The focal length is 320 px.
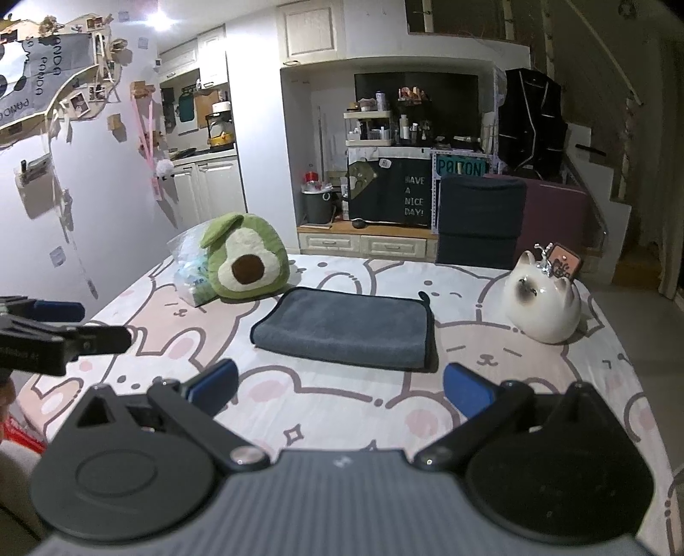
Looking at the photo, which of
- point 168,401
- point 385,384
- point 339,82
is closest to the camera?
point 168,401

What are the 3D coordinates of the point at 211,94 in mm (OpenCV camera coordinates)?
(-1199, -1813, 2359)

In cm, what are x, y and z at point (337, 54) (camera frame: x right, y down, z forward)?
(-2.8, -151.9, 164.0)

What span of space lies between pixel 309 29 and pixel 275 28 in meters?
0.26

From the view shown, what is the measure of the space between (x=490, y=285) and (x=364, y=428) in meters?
0.44

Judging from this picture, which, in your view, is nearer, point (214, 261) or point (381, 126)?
point (214, 261)

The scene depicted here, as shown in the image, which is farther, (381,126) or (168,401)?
(381,126)

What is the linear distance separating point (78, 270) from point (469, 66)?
2.44 meters

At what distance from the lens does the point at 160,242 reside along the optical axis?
1206 mm

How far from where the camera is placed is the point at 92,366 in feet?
1.60

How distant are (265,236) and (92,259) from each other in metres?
0.75

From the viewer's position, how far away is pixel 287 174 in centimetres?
221.5

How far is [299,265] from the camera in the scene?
780mm

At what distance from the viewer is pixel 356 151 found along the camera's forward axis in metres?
2.10

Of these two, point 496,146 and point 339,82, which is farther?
point 339,82

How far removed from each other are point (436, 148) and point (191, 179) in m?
2.01

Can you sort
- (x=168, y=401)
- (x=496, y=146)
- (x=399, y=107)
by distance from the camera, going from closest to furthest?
(x=168, y=401)
(x=496, y=146)
(x=399, y=107)

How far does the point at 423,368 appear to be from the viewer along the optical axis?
18.38 inches

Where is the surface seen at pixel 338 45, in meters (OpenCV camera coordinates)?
(-0.020, -1.573, 1.597)

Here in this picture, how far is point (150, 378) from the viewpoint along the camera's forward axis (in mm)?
468

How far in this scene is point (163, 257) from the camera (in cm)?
122.8

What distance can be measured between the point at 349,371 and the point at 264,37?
2292 millimetres

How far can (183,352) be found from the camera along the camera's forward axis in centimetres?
52.6
